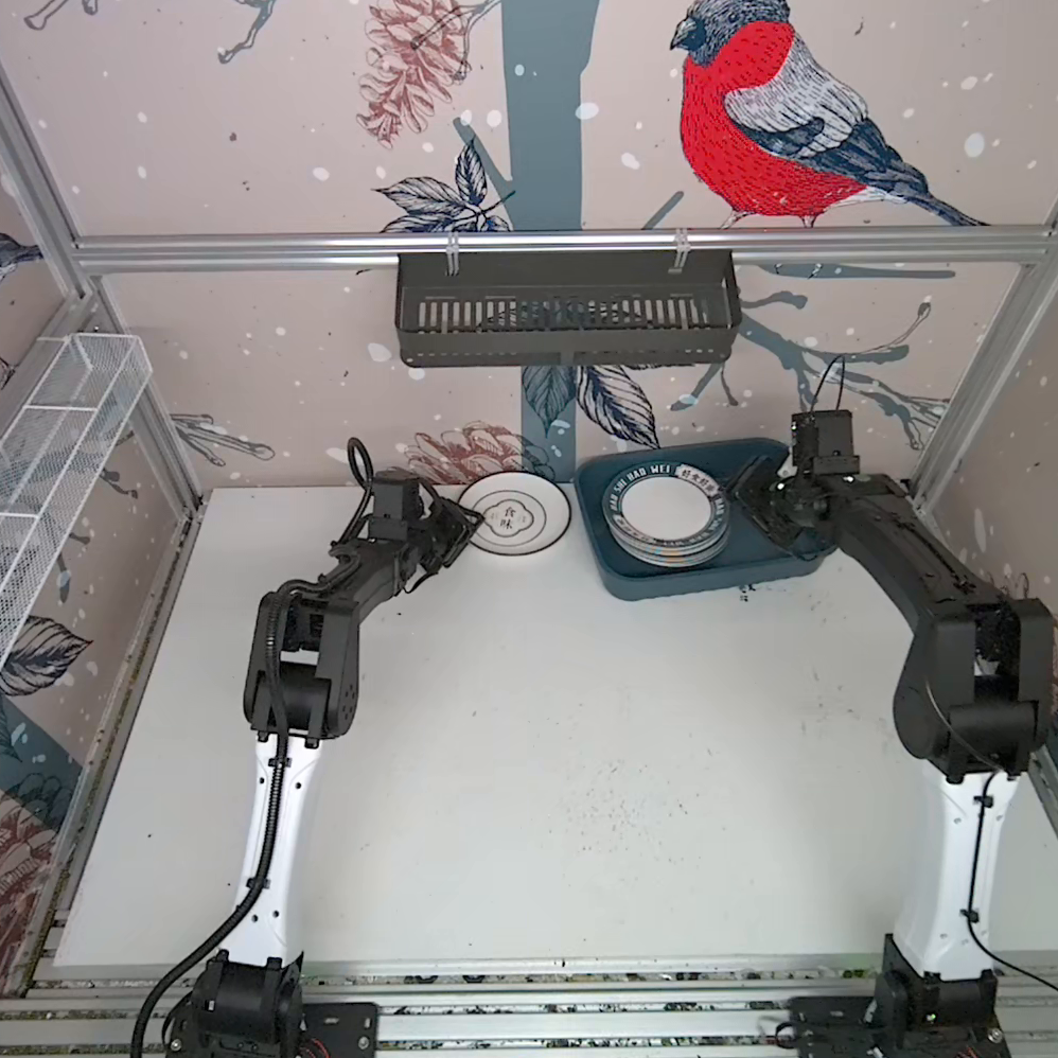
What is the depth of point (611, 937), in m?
0.820
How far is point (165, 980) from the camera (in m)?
0.686
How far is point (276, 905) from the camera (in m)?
0.669
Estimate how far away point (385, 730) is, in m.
0.976
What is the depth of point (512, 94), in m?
0.848
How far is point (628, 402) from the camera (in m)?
1.162
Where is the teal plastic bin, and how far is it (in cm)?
(624, 575), 107.6 cm
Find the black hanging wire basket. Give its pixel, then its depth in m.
(516, 310), 1.075 m
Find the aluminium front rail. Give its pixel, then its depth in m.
(447, 1034), 0.757 m
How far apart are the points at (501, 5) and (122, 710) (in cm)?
96.0
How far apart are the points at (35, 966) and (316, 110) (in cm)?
97.2
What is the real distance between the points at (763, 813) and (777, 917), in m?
0.112
